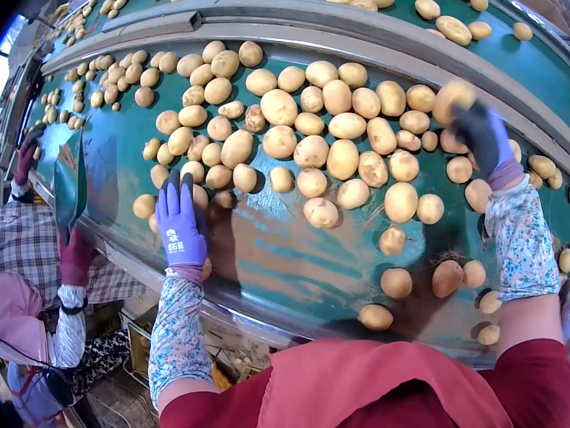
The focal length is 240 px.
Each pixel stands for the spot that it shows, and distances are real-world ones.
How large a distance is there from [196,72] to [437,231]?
58.3 centimetres

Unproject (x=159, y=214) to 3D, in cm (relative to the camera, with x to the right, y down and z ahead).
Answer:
(-20.7, -0.2, 36.3)

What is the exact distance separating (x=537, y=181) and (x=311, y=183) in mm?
484

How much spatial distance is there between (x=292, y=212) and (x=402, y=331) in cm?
30.9

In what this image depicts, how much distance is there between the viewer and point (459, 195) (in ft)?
1.22

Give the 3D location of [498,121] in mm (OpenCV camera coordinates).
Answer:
(282, -133, 219)

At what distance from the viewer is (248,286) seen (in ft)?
1.47

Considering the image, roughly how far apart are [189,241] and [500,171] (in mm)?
459

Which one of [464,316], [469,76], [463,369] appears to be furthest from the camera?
[464,316]

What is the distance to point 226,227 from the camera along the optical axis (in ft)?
1.51

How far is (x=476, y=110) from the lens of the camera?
22.7 centimetres

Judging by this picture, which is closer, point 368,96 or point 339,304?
point 368,96

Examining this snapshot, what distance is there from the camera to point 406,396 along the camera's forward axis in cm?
17.9

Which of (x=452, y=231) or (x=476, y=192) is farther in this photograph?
(x=452, y=231)

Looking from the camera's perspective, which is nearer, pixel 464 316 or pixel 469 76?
pixel 469 76

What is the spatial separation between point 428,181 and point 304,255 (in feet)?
0.87

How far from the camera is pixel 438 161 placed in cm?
37.6

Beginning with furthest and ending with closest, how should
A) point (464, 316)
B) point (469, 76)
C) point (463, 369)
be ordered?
point (464, 316) → point (469, 76) → point (463, 369)

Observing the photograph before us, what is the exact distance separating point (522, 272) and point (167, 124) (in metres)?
0.65

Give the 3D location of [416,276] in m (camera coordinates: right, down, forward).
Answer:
(0.242, 0.116, 0.395)

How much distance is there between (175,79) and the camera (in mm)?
500

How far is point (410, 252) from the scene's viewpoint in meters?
0.39

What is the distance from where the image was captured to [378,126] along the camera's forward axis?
370mm
